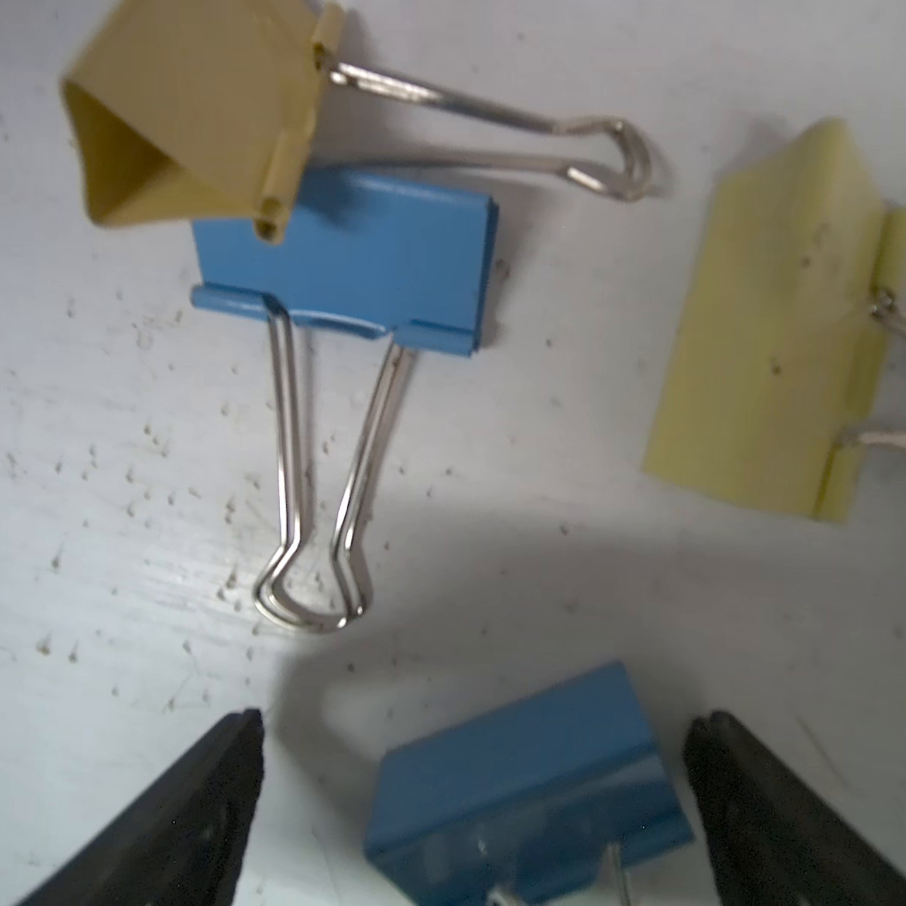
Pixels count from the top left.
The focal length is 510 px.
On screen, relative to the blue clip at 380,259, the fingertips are lower.
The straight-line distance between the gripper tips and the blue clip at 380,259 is 3.2 in.
